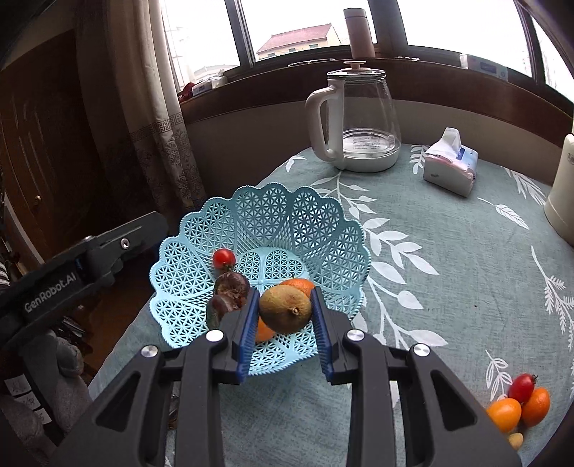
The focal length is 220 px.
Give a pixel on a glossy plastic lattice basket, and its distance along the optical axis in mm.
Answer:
(287, 216), 273 mm

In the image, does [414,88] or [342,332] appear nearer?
[342,332]

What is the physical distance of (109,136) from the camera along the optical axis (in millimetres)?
872

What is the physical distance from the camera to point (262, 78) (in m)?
0.570

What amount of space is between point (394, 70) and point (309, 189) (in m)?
0.467

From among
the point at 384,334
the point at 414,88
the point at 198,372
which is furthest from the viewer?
the point at 414,88

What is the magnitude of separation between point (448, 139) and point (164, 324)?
0.525 meters

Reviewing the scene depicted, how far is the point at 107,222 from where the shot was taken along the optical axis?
1.204 metres

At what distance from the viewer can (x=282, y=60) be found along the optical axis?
604 millimetres

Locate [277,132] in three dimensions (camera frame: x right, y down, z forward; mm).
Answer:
(-25, -350, 680)

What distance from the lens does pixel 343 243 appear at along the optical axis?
8.68 inches

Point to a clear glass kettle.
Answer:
(370,119)

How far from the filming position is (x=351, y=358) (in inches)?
2.70

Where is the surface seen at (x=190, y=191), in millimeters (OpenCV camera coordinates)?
(-421, -202, 902)

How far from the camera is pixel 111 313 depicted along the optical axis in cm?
114.9

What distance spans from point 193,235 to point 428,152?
15.62 inches

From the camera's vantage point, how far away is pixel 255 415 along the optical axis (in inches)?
5.33

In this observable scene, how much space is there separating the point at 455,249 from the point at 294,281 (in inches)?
8.00

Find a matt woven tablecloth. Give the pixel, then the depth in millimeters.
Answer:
(448, 287), 182 millimeters
